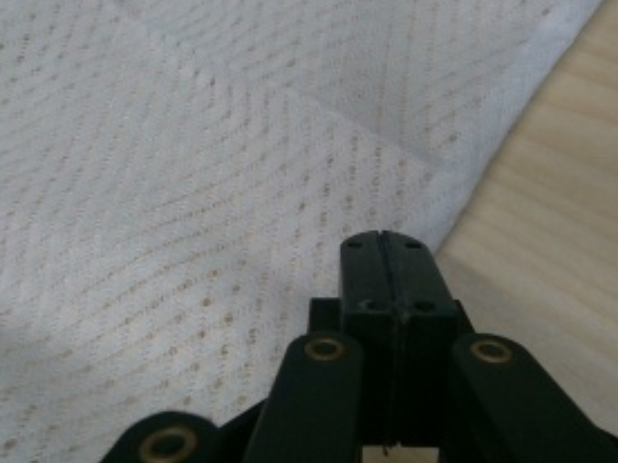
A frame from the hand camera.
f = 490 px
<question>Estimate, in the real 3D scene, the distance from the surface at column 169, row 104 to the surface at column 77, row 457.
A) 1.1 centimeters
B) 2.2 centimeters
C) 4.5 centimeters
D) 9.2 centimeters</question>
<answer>D)</answer>
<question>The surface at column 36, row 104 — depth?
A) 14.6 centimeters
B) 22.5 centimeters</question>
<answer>A)</answer>
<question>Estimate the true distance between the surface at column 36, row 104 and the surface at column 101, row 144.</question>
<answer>2.7 centimeters.</answer>
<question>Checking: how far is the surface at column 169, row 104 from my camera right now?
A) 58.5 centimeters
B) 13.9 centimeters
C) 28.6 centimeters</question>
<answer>B)</answer>
